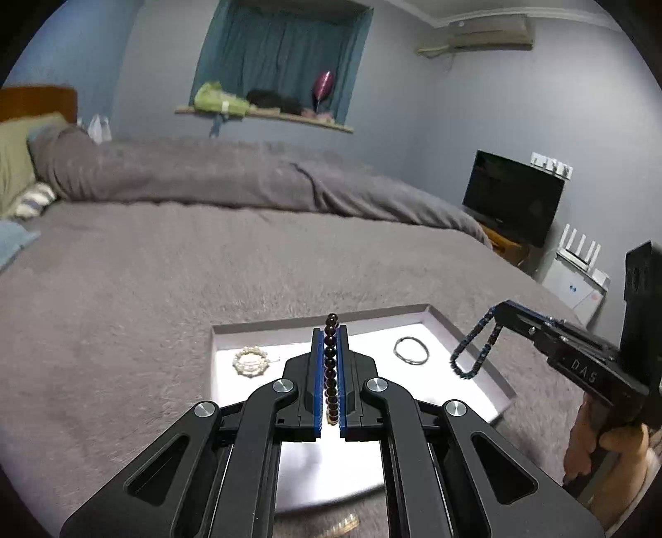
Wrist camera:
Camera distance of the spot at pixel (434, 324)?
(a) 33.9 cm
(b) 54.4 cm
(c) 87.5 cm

(a) 33.9 cm

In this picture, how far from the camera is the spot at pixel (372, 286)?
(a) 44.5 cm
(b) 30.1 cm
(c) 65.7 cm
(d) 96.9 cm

(a) 44.5 cm

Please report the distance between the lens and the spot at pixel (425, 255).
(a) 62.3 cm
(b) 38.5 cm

(a) 62.3 cm

